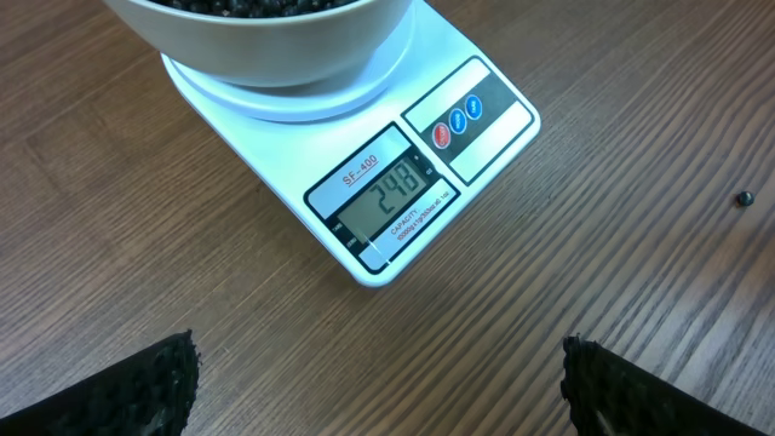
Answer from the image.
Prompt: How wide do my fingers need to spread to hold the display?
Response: It measures about 21mm.

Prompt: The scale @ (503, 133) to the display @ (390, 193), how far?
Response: About 79mm.

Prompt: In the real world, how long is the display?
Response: It measures roughly 51mm.

